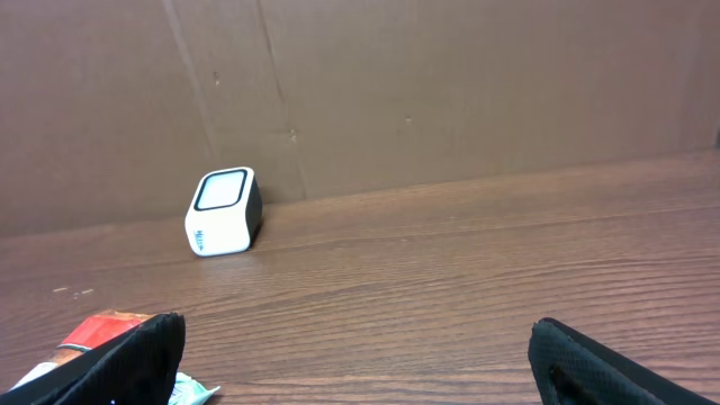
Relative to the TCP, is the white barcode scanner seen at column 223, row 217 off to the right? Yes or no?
no
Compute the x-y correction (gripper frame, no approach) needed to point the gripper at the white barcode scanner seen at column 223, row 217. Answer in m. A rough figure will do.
left by 0.19, down by 0.16
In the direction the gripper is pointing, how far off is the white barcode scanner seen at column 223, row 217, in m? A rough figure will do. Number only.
0.38
